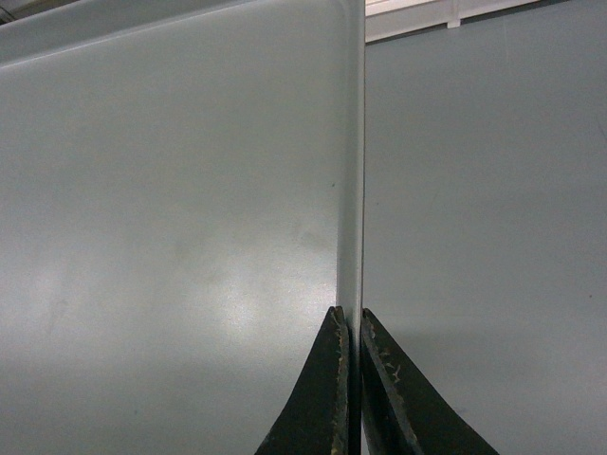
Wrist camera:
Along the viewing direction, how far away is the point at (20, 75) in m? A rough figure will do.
0.20 meters
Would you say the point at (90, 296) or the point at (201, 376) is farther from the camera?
the point at (90, 296)
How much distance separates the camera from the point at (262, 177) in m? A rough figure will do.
0.13 meters
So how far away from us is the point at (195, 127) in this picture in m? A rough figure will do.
0.15 meters
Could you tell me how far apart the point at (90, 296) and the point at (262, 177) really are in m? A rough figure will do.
0.07 meters
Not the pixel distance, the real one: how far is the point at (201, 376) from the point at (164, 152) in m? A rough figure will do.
0.09 meters
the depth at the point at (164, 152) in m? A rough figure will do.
0.15 meters
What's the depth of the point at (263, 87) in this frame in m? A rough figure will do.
0.15 meters
